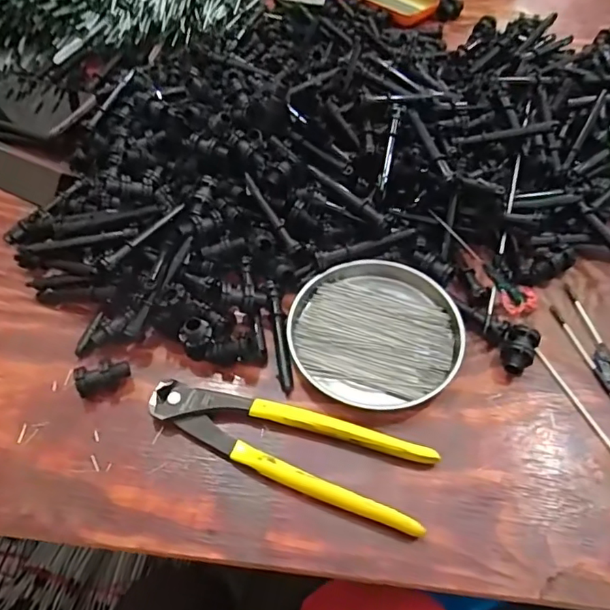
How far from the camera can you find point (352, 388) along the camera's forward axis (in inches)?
15.57

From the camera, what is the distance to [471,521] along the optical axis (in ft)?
1.11

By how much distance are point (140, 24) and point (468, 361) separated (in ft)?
1.86

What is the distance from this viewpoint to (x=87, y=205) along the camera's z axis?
487 mm

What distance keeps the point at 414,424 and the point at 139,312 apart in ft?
0.76

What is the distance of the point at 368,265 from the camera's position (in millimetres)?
447

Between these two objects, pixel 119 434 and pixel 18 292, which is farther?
pixel 18 292

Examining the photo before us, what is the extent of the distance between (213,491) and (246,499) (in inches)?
0.97

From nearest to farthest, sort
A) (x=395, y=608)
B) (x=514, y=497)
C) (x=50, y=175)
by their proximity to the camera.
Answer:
(x=514, y=497) < (x=395, y=608) < (x=50, y=175)

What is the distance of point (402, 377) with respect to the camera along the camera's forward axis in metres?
0.40

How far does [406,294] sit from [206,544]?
247mm

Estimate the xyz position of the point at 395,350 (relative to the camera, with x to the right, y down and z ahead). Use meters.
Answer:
(0.071, 0.036, 0.410)

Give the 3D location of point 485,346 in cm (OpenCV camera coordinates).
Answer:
(14.5, 3.3, 41.6)

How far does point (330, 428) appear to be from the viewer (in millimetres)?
370

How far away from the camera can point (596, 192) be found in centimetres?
47.9

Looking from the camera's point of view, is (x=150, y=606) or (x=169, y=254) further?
(x=150, y=606)

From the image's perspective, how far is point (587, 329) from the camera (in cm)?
42.3

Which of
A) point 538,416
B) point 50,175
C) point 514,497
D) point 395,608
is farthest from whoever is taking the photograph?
point 50,175

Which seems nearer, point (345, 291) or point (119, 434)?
point (119, 434)

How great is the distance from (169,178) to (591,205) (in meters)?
0.40

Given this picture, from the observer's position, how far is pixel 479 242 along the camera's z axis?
0.48m

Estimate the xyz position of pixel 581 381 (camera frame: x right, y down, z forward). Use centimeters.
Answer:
(21.4, 5.9, 40.1)

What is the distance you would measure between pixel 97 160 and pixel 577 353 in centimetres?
48.0
